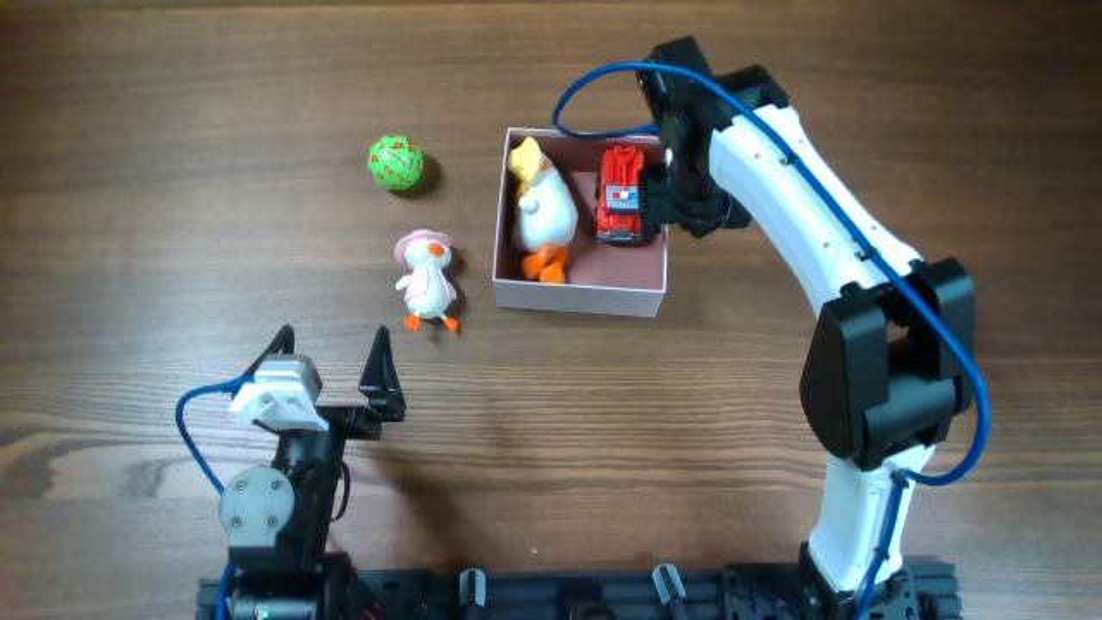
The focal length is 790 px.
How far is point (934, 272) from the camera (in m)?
0.482
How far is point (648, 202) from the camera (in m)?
0.785
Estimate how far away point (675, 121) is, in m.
0.615
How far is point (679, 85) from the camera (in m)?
0.676
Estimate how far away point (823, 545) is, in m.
0.670
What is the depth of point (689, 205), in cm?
75.3
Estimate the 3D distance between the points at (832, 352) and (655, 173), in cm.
35.1
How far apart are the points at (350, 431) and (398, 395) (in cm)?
5.4
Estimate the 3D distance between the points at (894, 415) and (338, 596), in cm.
46.4
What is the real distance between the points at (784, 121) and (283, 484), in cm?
46.3
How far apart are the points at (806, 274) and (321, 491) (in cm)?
43.4
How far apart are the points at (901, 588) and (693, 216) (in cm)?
38.4
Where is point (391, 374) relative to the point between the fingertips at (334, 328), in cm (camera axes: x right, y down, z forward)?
5.7, 4.3, -1.5
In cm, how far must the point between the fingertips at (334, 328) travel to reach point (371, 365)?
7.6
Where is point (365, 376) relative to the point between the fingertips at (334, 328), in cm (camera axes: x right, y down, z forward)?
4.3, 4.1, -5.9
